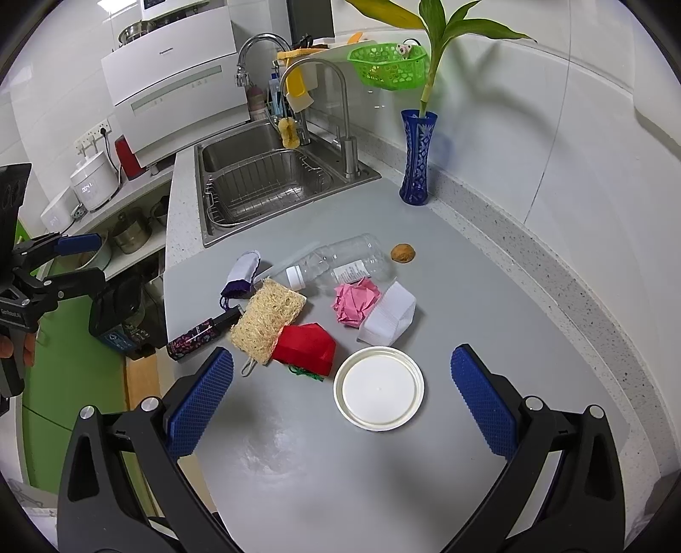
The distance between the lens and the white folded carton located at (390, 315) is 28.5 centimeters.
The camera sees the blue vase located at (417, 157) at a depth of 40.2 centimeters.
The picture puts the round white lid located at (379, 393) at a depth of 26.1 centimeters.
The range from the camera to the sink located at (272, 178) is 75.6 centimeters.
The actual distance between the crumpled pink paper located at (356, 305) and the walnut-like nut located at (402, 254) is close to 12.3 centimeters.
